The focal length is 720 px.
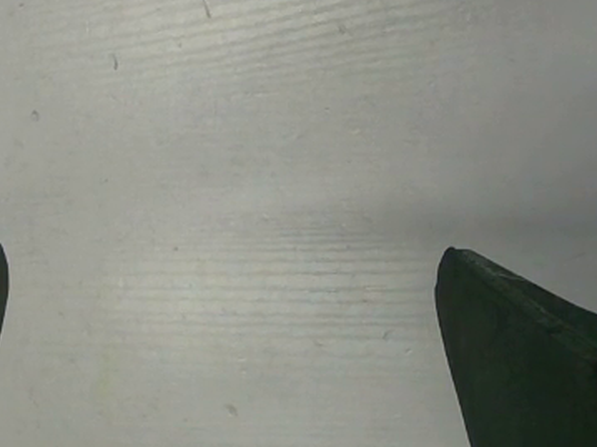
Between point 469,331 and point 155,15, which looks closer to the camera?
point 469,331

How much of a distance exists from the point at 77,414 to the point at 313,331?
0.330 feet

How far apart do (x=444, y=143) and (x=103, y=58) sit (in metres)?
0.119

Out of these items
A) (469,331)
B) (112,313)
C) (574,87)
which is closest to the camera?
(469,331)

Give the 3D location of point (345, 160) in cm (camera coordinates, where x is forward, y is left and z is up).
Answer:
(23.5, -1.5, 2.1)

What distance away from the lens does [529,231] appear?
0.228 metres

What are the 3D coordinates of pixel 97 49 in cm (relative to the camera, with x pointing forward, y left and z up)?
(24.5, 7.1, 6.1)

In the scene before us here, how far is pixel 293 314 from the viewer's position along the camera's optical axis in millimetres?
249

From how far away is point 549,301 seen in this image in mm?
115

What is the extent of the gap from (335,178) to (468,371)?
4.37 inches

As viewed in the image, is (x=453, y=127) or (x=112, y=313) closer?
(x=453, y=127)

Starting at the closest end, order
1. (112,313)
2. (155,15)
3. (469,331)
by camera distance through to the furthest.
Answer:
(469,331) < (155,15) < (112,313)

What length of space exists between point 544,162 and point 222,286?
112 millimetres

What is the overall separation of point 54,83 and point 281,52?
3.33 inches

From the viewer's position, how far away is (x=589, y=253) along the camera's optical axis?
0.226 meters

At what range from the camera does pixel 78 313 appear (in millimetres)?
267

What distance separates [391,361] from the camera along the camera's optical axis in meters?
0.246

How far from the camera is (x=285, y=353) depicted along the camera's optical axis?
0.253 metres

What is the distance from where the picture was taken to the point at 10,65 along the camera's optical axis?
0.252m

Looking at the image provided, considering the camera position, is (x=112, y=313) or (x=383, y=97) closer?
(x=383, y=97)

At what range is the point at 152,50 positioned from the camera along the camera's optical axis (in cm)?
24.1

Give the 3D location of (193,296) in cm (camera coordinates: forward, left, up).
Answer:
(25.6, 3.7, -2.6)

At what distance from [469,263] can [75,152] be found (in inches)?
6.54
